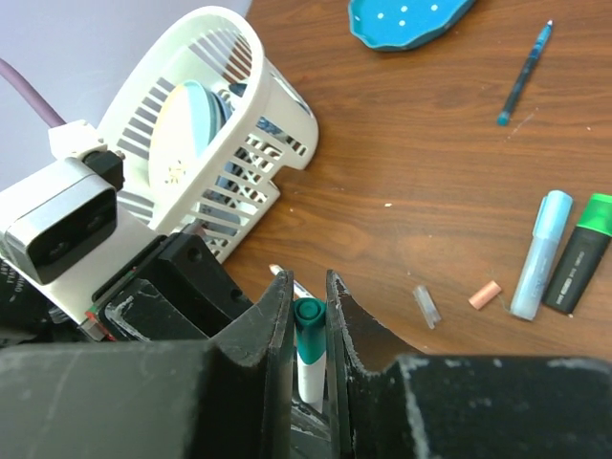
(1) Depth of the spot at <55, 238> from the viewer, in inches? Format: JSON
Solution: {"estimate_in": 5.8}
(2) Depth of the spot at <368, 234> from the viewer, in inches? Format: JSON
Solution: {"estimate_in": 18.0}
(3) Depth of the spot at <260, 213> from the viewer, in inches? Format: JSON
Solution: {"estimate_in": 21.7}
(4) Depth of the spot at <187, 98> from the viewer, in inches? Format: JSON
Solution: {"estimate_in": 23.9}
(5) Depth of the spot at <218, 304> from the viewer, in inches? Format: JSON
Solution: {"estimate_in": 7.7}
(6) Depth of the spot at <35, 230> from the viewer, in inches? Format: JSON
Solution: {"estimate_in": 5.4}
